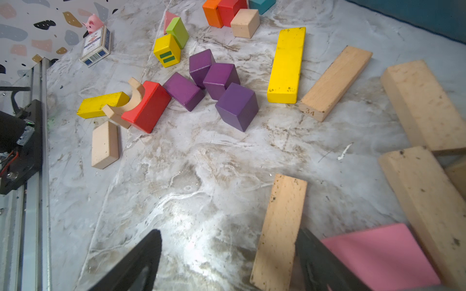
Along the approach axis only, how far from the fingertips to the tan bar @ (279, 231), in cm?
1.7 cm
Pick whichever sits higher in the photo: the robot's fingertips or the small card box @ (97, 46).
the small card box @ (97, 46)
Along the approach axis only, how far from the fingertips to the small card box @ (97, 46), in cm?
32.5 cm
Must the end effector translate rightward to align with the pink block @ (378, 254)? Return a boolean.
true
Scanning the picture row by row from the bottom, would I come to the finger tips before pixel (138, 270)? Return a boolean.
false
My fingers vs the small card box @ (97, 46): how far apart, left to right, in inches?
11.0 in left
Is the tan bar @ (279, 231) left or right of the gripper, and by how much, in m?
0.036 m right
